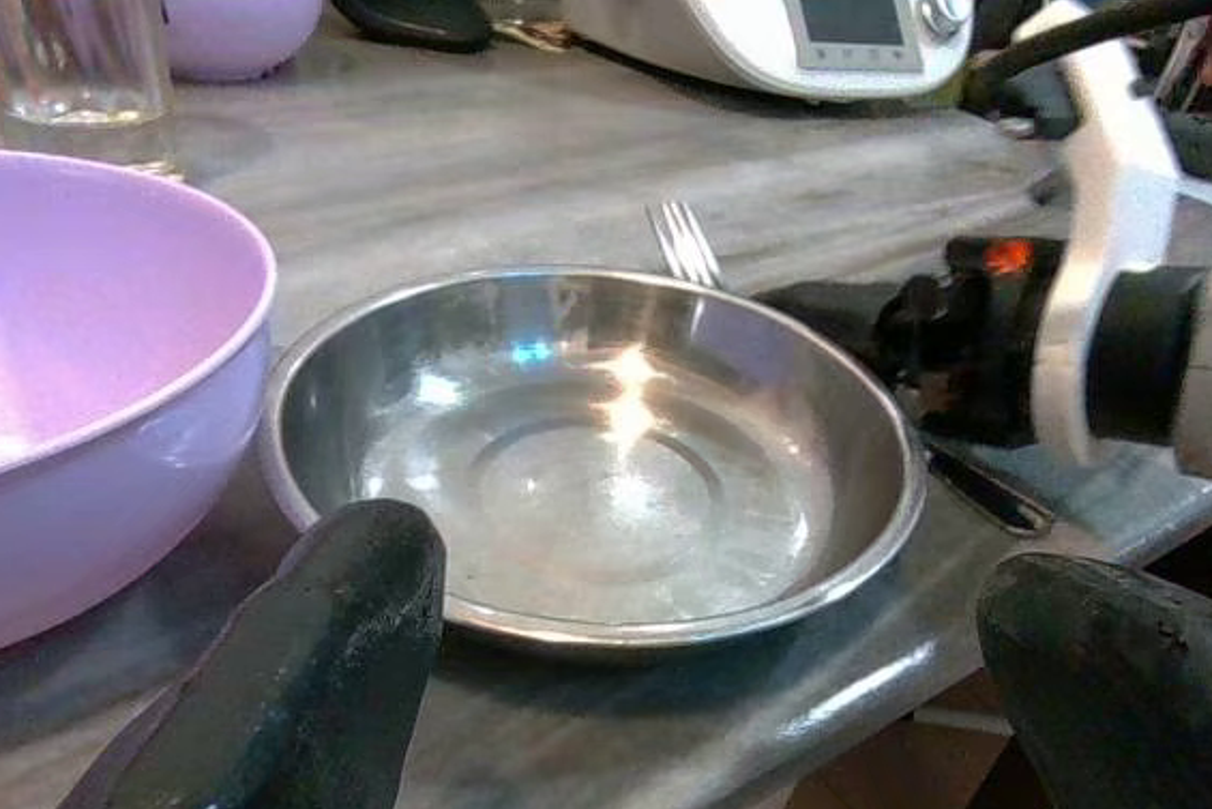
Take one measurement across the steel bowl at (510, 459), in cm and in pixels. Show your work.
Real span ≈ 15.0 cm
Endpoints: (262, 459), (919, 459)
Span in pixels = 919 - 262 = 657 px
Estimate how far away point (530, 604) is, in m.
0.195
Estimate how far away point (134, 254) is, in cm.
20.4
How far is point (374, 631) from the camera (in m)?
0.078
